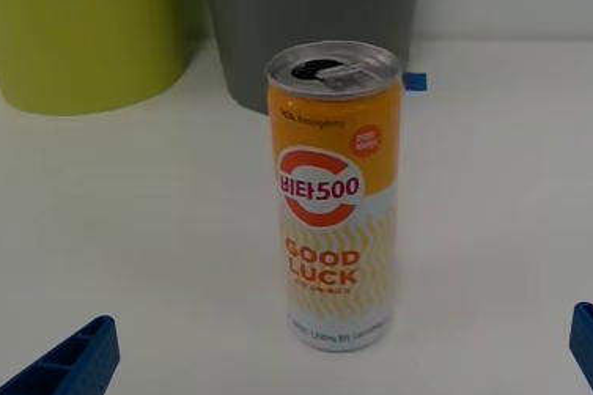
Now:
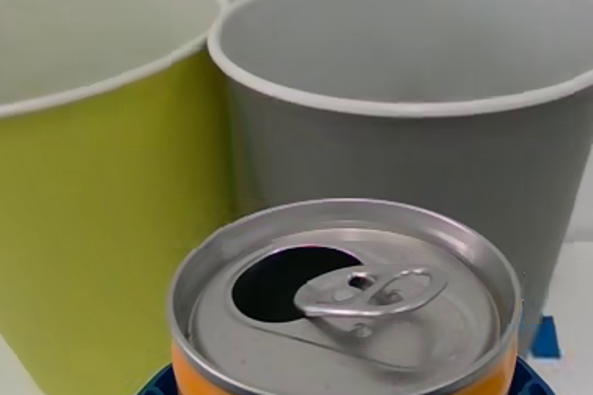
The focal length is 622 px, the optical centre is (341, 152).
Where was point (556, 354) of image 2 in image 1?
[424, 89]
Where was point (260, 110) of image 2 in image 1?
out of view
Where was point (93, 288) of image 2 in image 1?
out of view
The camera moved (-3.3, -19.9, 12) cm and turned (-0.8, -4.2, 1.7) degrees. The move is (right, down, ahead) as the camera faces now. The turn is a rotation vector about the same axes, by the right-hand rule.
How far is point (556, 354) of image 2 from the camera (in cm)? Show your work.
In image 1: (424, 89)
Lens distortion: small
Corrected for the turn = (424, 89) rotated by (0.8, 4.2, -1.7) degrees = (469, 76)
Shift in y = 76 − 354 = -278 px
Pixels from centre = 76 − 152 = -76 px
Depth = (focal length × move down − pixels from centre × move ahead) ÷ shift = (622 × (-19.9) − (-76) × 12) ÷ (-278) = (-12377.8 − (-912)) ÷ (-278) = -11465.8 ÷ (-278) = 41.2 cm
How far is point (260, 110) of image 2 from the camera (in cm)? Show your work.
In image 1: out of view, so can't triangulate
Estimated depth ≈ 26.2 cm
